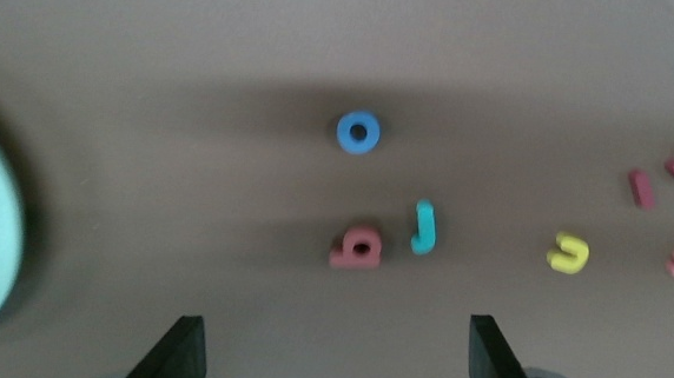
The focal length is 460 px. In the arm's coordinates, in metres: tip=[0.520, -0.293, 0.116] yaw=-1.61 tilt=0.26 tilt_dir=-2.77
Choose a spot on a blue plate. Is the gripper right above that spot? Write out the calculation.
Blue plate: pixel (2, 196)
Going straight down, the gripper lands at: (328, 189)
Gap right in the picture: about -0.172 m
Gap up in the picture: about 0.016 m
Picture right, in the arm's axes = (cos(yaw), sin(yaw)) = (cos(-1.61), sin(-1.61)) = (-0.039, -0.999)
Picture up, in the arm's axes = (-sin(yaw), cos(yaw)) = (0.999, -0.039)
Move = gap right * picture right + gap up * picture up = -0.172 * (-0.039, -0.999) + 0.016 * (0.999, -0.039) = (0.023, 0.171) m
Target = tip + move = (0.520, -0.293) + (0.023, 0.171) = (0.543, -0.122) m
Distance to move = sqrt(0.023^2 + 0.171^2) = 0.173 m
Lined up (within 0.02 m)? 0.173 >= 0.02, so no
